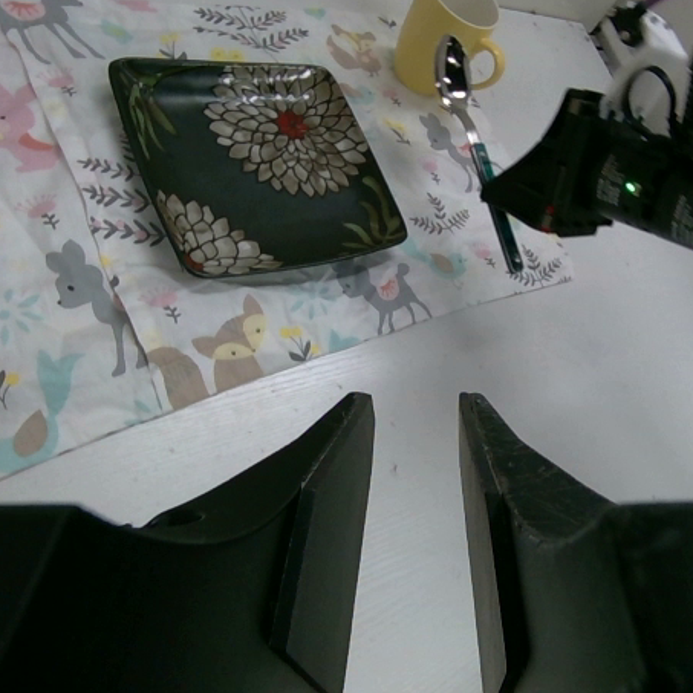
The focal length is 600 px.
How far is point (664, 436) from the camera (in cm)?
59.7
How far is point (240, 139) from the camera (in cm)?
48.3
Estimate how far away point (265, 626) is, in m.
0.060
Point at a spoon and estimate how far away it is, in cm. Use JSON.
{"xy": [453, 80], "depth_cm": 49.3}
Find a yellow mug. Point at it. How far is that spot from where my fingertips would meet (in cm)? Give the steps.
Where the fingertips would meet: pixel (412, 402), depth ≈ 14.9 cm
Yellow mug: pixel (453, 3), depth ≈ 59.0 cm
Forward = object depth - fingertip depth = 59.0 - 14.9 = 44.1 cm
Right of the fingertips ≈ 2.4 cm
Down from the fingertips ≈ -34.8 cm
Distance = sqrt(forward^2 + right^2 + down^2) = sqrt(44.1^2 + 2.4^2 + (-34.8)^2) = 56.2 cm
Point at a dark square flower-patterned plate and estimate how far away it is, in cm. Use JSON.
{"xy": [256, 161], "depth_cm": 48.1}
